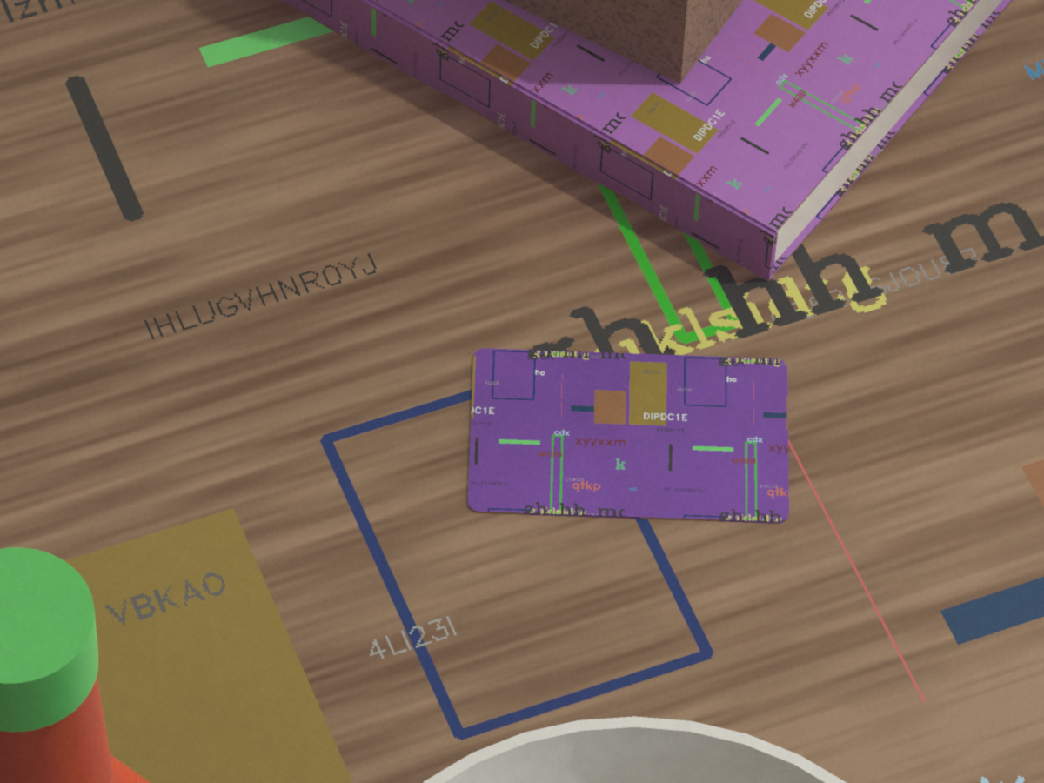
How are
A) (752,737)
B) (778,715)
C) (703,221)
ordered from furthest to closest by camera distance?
(703,221)
(778,715)
(752,737)

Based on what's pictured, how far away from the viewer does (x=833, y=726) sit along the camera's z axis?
47.29 inches

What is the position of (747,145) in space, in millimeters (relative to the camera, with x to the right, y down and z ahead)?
(63, -68, 1285)

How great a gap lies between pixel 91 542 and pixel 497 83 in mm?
181

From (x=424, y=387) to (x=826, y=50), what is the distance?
15.4 cm

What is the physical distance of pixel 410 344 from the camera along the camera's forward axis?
49.97 inches

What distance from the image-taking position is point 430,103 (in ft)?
4.326

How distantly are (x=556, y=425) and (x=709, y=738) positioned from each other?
15.6 cm

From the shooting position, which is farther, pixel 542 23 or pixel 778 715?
pixel 542 23

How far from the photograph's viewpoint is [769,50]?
1305 mm

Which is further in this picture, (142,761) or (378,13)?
(378,13)

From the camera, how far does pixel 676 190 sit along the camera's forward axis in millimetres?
1282

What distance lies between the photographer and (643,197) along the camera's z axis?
1.294 meters

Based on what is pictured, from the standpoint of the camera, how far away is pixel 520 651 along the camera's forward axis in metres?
1.212

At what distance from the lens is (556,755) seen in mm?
1125

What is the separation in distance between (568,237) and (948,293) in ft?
0.351

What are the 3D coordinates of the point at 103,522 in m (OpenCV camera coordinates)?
(-0.111, 0.035, 1.232)
